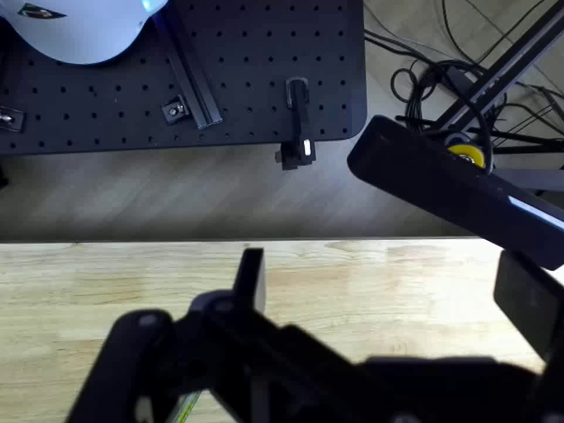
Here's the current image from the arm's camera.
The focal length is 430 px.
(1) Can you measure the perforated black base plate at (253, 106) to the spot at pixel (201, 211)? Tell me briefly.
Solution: Straight line: 32.6 in.
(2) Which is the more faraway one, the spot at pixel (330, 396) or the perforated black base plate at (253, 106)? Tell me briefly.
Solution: The farther one is the perforated black base plate at (253, 106).
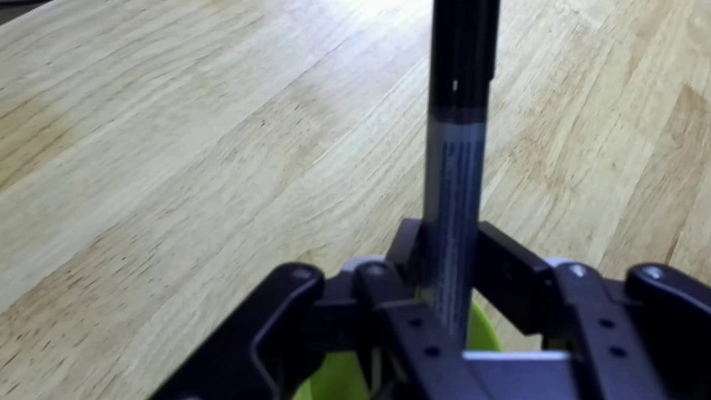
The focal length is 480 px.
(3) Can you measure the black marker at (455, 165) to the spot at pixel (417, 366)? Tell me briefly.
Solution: Straight line: 2.9 in.
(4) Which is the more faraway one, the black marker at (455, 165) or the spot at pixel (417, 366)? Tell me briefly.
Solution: The farther one is the black marker at (455, 165).
